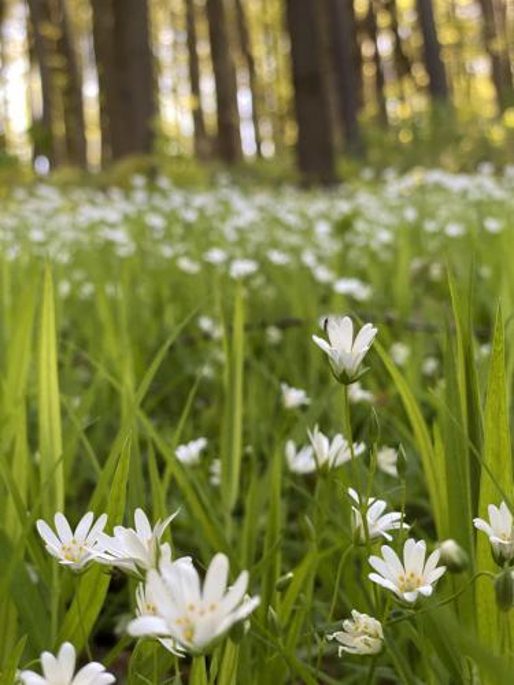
### Camera distance of the white wildflower at (x=407, y=570)?
1: 15.9 cm
2: 60.6 cm
3: 38.8 cm
4: 24.9 cm
3: 38.8 cm

### I need to know which is nearer the camera, the green leaf at (x=50, y=407) or the clump of white flowers at (x=193, y=604).
1: the green leaf
2: the clump of white flowers
2: the clump of white flowers

### How far away from the viewer does the point at (x=492, y=417) sit?
1: 42.6 cm
2: 75.6 cm
1: 42.6 cm

### Measure how far the white wildflower at (x=407, y=570) and the point at (x=500, y=433) are from each other.
1: 0.6 cm
2: 1.3 cm
3: 6.2 cm
4: 2.8 cm
3: 6.2 cm

### The point at (x=436, y=476) — depth?
1: 92.2 cm
2: 47.4 cm
2: 47.4 cm

### Checking: how far is the point at (x=500, y=433) from my camera right now?
1: 42.6 cm
2: 21.2 cm
3: 10.5 cm
1: 42.6 cm

### Tell me the distance between the clump of white flowers at (x=193, y=604) and the green leaf at (x=50, y=407).
1: 23.6 cm
2: 208.4 cm
3: 48.8 cm
4: 100.8 cm
1: 23.6 cm

